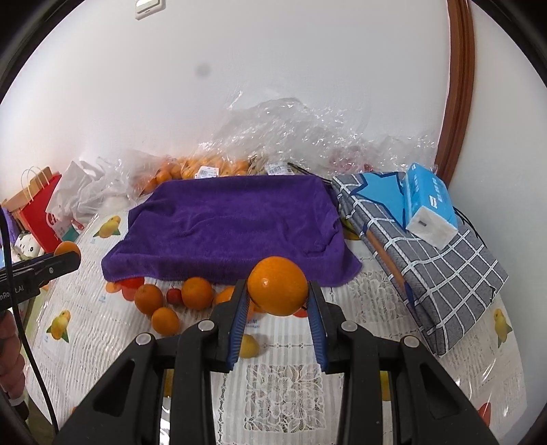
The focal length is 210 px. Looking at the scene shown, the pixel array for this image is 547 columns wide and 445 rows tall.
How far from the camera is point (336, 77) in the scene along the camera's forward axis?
14.91 inches

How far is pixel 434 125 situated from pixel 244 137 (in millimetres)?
532

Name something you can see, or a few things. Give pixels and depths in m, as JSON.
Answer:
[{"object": "purple towel", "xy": [232, 223], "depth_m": 0.342}]

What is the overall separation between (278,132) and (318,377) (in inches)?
18.33

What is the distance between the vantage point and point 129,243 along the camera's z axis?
27.2cm

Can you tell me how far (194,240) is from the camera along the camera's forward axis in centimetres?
32.0

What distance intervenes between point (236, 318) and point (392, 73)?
23.06 inches

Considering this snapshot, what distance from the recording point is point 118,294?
0.244 meters

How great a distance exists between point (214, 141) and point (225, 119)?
6.4cm

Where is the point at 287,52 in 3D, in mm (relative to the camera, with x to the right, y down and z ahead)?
(22, -404, 344)

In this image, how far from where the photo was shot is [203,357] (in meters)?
0.061

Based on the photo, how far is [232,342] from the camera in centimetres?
7.2

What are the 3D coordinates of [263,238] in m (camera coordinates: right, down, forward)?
(-0.022, 0.008, 0.322)

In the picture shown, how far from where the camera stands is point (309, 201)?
37.5 cm

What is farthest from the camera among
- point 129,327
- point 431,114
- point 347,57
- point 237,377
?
point 431,114

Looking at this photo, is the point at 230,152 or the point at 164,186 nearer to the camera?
the point at 164,186

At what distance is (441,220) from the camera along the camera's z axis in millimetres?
248

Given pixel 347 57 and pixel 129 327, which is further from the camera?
pixel 347 57
